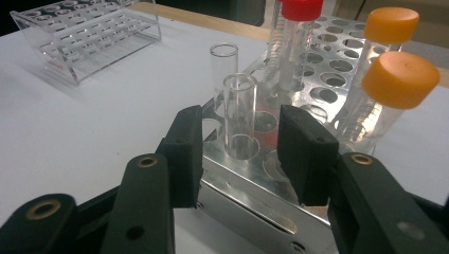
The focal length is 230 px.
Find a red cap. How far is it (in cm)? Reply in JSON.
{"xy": [303, 13], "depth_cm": 11.9}
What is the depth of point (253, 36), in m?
0.440
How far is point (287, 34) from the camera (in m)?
0.133
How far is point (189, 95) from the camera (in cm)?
27.7
